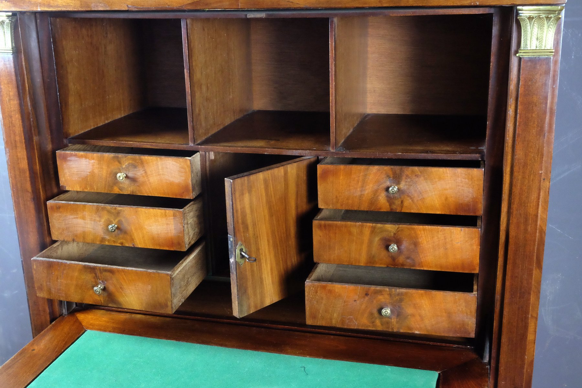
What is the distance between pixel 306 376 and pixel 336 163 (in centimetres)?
53

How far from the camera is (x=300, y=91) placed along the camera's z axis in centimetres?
190

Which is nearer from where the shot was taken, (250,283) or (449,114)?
(250,283)

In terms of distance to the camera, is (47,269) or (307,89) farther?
(307,89)

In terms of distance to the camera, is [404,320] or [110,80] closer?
[404,320]

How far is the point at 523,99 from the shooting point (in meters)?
1.18

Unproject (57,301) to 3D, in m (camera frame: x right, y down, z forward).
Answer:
(-0.69, 0.32, 1.65)

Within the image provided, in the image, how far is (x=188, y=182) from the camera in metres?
1.46

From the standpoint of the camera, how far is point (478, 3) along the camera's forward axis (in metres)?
1.15

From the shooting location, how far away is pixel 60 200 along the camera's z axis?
5.10ft

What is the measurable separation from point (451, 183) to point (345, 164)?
27 cm

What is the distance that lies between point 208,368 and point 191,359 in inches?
2.5

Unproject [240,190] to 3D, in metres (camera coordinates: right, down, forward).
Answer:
(-0.12, -0.01, 1.33)

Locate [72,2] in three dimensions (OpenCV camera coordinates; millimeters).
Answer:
(-528, -463, 1357)

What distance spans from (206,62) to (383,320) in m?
0.81

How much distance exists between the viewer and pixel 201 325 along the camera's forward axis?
1580 millimetres

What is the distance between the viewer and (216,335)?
1.54 m

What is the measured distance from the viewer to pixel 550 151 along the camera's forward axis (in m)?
1.22

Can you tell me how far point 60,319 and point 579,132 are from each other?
5.02 feet

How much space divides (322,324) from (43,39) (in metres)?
1.04

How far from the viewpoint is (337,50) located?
51.6 inches
